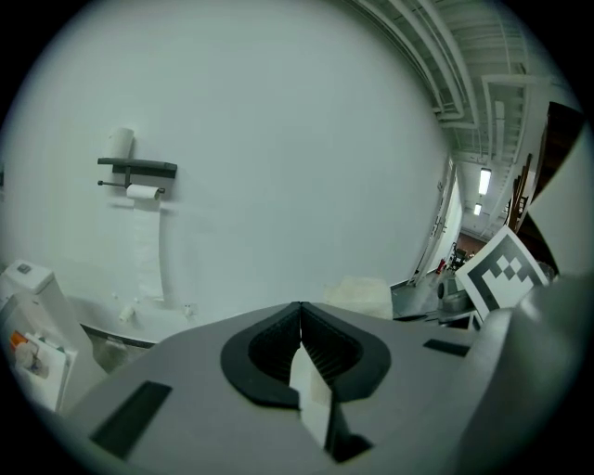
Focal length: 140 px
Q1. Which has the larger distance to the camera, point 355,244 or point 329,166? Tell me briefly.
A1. Point 355,244 is the farther one.

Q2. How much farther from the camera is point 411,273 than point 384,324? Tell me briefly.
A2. About 61 inches further away.

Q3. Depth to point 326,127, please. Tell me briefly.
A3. 21 inches.

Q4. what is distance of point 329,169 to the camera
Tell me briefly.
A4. About 24 inches.

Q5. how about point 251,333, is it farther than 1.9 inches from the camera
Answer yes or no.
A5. Yes.

